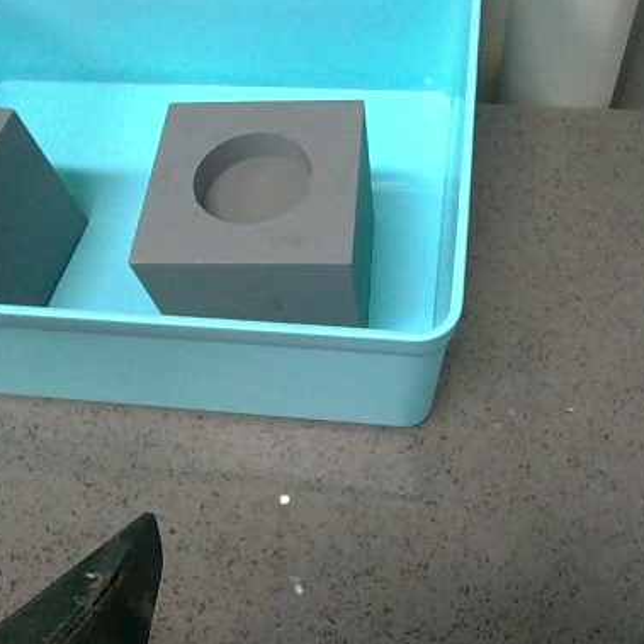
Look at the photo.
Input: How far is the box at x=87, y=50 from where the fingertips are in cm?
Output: 42.2 cm
